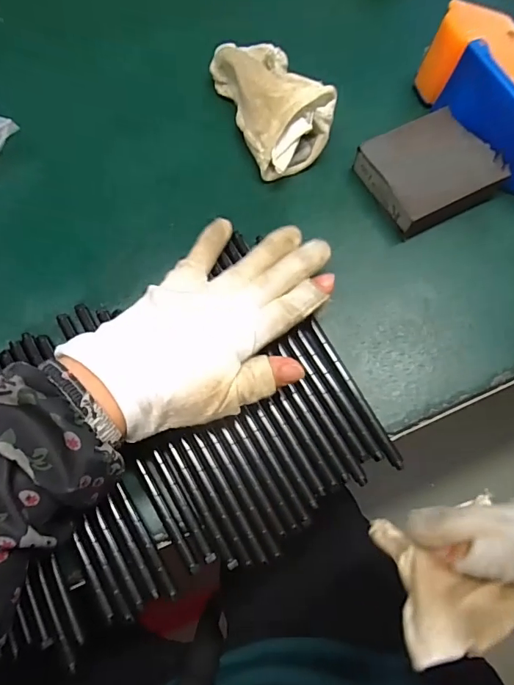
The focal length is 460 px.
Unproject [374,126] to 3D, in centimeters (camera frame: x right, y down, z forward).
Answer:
(9.0, -16.6, 35.3)

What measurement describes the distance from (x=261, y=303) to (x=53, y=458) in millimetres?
140

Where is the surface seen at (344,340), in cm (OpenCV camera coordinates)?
(5.7, -0.1, 30.1)

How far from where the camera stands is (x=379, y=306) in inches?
12.25

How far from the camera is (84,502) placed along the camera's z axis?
21.7 centimetres

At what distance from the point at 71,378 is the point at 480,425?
1695 mm

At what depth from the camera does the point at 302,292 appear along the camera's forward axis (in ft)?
0.918

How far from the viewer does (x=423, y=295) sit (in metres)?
0.314

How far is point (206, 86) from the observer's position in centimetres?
35.8

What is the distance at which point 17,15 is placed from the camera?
39.2 centimetres

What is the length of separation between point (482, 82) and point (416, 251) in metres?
0.118

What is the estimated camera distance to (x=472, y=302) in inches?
12.35

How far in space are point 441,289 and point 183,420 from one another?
0.197 m

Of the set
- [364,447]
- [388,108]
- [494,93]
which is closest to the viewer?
[364,447]

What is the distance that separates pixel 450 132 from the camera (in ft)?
1.075

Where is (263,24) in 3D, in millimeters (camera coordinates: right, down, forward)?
(6, -288, 416)

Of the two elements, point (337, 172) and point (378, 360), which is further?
point (337, 172)

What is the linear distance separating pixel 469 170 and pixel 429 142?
0.114 ft

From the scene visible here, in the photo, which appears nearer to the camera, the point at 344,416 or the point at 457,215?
the point at 344,416

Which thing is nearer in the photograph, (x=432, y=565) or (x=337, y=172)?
(x=432, y=565)

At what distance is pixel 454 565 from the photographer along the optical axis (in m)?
0.215

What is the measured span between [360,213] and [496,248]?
0.100 meters

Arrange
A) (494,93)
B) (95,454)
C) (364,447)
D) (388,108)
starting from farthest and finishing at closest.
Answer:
1. (388,108)
2. (494,93)
3. (364,447)
4. (95,454)
